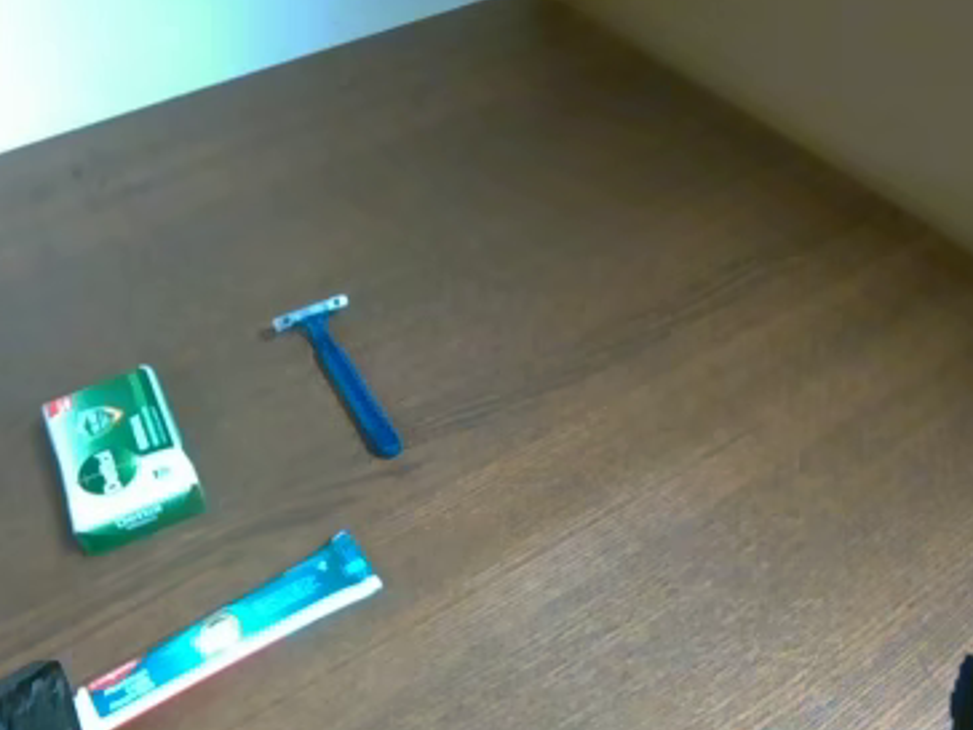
- Camera's view: is rightward or leftward the way to push the toothpaste tube at (330, 581) so it ends up touching the green packet at (129, 474)?
A: rightward
B: leftward
- B
- Would the blue razor at (306, 316) have to shift left in the image to move horizontally toward the green packet at (129, 474)?
A: no
B: yes
- B
- Which edge of the toothpaste tube at (330, 581), right or left as the camera sees it, should a person grab to hold it at the end nearest the gripper?
A: left
B: right
- B
- If a scanner read this picture from top to bottom, which of the blue razor at (306, 316) or the toothpaste tube at (330, 581) would get scanned last?
A: the blue razor
B: the toothpaste tube
- B
